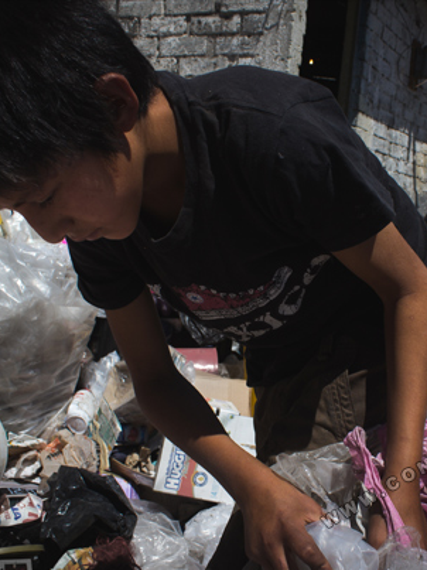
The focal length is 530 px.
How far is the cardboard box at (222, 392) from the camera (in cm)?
319.9
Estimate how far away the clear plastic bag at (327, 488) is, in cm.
103.2
